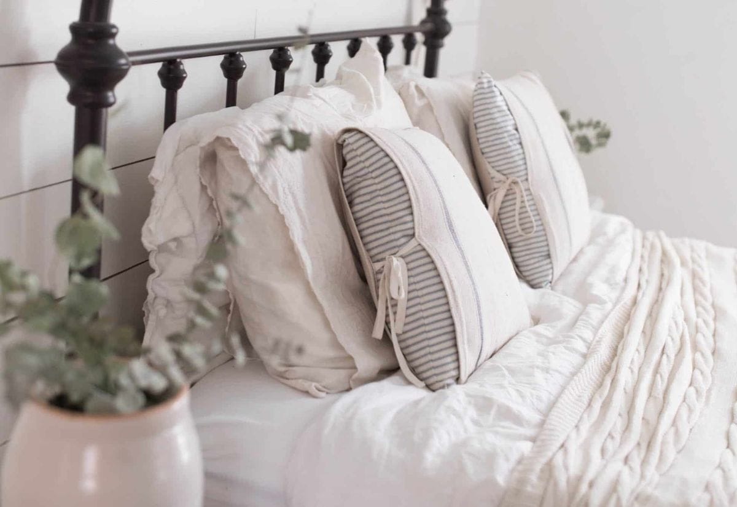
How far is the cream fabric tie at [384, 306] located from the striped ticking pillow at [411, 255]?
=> 10 centimeters
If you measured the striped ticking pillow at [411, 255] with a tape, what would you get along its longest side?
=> I'd put the striped ticking pillow at [411, 255] at 47 centimeters.
